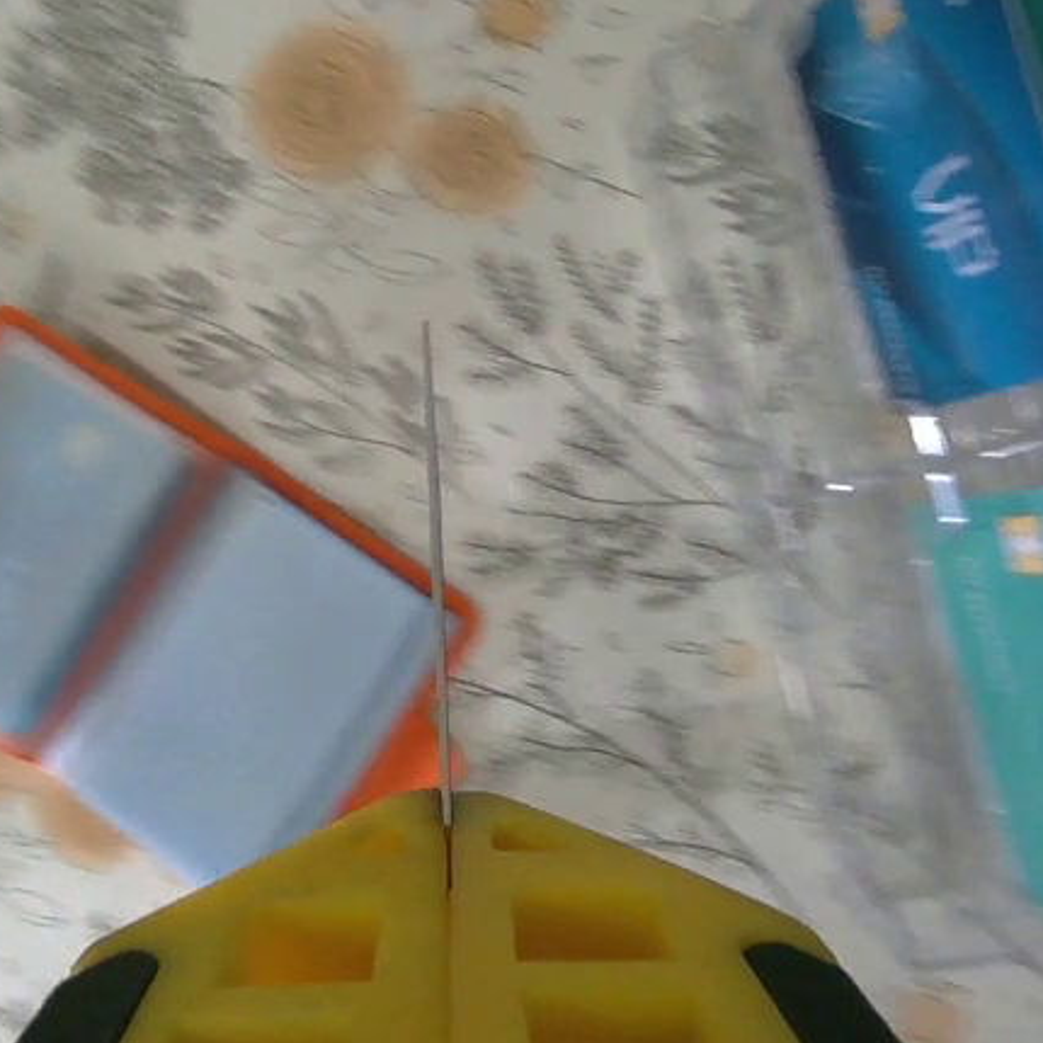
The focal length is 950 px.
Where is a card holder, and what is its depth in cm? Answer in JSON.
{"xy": [139, 602], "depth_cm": 24.0}
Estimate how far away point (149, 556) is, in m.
0.24
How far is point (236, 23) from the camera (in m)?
0.25
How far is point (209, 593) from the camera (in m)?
0.24
